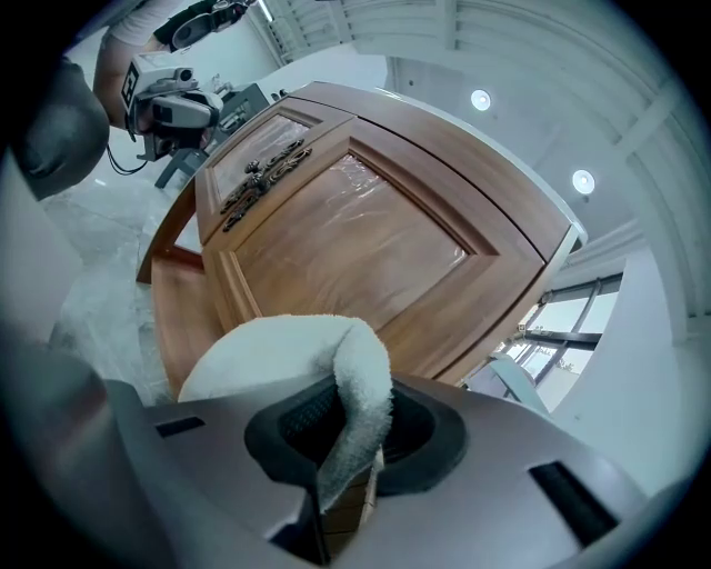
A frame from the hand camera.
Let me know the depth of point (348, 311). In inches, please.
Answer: 5.1 in from the camera.
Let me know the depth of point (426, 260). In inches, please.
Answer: 4.9 in from the camera.
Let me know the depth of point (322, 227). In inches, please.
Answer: 5.9 in from the camera.
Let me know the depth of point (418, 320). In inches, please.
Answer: 4.4 in from the camera.
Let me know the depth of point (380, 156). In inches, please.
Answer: 5.7 in from the camera.
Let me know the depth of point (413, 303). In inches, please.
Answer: 4.5 in from the camera.
